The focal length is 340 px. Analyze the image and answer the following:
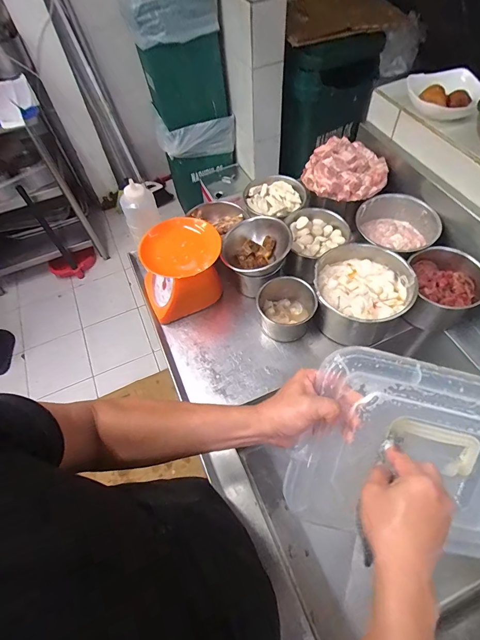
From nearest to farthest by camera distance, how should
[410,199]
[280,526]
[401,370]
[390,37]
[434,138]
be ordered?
[401,370] → [434,138] → [410,199] → [280,526] → [390,37]

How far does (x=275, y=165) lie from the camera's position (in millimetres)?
1558

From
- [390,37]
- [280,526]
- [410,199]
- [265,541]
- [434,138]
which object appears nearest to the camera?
[265,541]

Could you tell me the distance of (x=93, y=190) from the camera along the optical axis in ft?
5.26

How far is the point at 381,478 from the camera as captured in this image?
1.193ft

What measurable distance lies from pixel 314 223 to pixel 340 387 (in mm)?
477

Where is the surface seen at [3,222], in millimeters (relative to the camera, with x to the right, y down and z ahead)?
(-939, -388, 1356)

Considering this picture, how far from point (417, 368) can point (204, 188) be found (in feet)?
5.12

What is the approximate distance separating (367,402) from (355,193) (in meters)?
0.51

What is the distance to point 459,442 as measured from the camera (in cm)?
42.6

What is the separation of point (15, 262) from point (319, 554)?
1540 mm

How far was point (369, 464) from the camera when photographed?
0.41 metres

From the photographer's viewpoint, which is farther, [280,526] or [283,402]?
[280,526]

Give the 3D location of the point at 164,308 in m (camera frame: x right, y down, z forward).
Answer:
(-0.156, -0.023, 0.708)

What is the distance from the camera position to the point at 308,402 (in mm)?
382

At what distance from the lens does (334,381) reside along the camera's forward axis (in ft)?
1.32

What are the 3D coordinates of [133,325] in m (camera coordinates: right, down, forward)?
(-0.488, 0.025, 1.572)

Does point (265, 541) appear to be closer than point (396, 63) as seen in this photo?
Yes

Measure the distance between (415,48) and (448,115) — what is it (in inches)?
46.11

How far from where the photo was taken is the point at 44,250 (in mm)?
1462

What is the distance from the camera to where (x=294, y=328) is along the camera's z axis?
722 mm

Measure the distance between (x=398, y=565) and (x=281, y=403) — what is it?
0.18 metres

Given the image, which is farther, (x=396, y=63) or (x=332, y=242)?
(x=396, y=63)
